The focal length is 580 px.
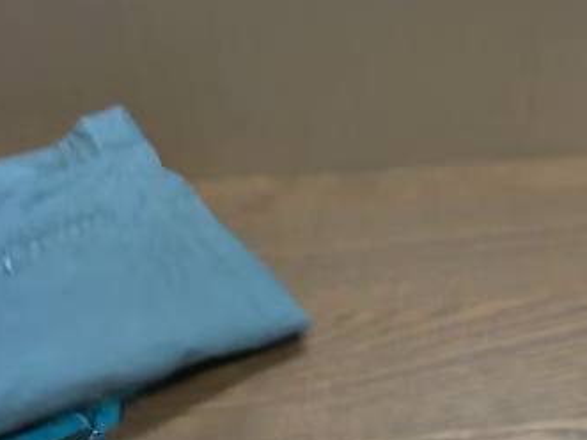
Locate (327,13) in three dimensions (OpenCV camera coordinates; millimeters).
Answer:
(35, -197, 568)

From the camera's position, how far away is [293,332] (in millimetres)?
392

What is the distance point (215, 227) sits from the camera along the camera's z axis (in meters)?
0.442

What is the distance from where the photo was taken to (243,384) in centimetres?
38.8

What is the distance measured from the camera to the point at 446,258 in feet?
1.586

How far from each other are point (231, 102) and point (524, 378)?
0.406m

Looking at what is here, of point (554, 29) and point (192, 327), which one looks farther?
point (554, 29)

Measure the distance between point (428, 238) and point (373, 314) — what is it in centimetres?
11.6

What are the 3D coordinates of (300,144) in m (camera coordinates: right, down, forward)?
(0.010, -0.081, 0.641)

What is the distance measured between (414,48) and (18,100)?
39.7 cm

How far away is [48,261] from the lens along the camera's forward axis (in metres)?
0.395

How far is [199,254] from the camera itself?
408 millimetres

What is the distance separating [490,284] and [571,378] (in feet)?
0.367

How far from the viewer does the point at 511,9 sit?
555 mm

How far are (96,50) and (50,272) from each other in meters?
0.291

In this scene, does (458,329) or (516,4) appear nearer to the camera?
(458,329)

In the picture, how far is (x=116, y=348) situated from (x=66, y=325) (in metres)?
0.034

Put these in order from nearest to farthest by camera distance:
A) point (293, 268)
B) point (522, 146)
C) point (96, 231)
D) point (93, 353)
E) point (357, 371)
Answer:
1. point (93, 353)
2. point (357, 371)
3. point (96, 231)
4. point (293, 268)
5. point (522, 146)

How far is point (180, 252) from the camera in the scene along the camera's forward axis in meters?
0.403

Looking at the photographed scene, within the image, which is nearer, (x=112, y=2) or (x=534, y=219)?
(x=534, y=219)

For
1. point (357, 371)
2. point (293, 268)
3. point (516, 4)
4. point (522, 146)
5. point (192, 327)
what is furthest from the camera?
point (522, 146)

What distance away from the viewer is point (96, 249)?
15.74 inches

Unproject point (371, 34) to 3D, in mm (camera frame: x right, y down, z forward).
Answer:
(79, -182, 576)
